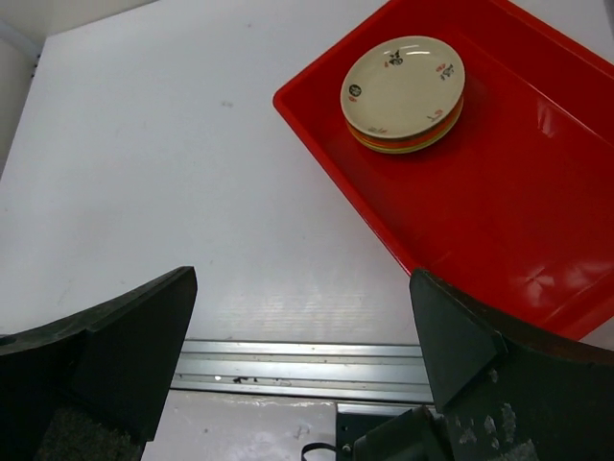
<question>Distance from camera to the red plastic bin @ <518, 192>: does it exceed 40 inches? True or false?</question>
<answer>False.</answer>
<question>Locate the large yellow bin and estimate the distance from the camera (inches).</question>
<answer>No large yellow bin visible.</answer>
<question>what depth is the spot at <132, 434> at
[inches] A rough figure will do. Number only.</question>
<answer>4</answer>
